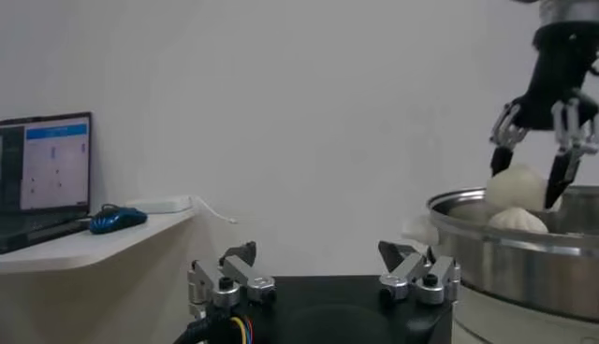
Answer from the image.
Q1. Measure the held baozi at (518, 184) to pixel (346, 167), straight line. In inches, please. Round it. Tell me briefly.
A1. Roughly 14 inches.

Q2. How far is pixel (23, 106) away from the steamer at (524, 266) in inches? Round it. Answer in a sentence.
A2. I get 42 inches.

Q3. Distance from camera to the held baozi at (518, 184): does it exceed 8 inches?
A3. Yes

Q4. Camera-to-steamer at (524, 266) range in inches? Round it. Tell me briefly.
A4. Depth: 11 inches.

Q5. Of pixel (504, 296) and pixel (346, 167), which sits deeper in the scene? Tell me briefly.
A5. Pixel (346, 167).

Q6. how far is it pixel (141, 40) to pixel (77, 253)
In inches, please. Round it. Answer in a sentence.
A6. My estimate is 22 inches.

Q7. Tell me the distance between the camera and pixel (195, 94). In inches, please. Round it. Answer in a sentence.
A7. It's 29 inches away.

Q8. Say whether pixel (77, 253) sits closer to the lens than pixel (23, 106) does.
A8. Yes

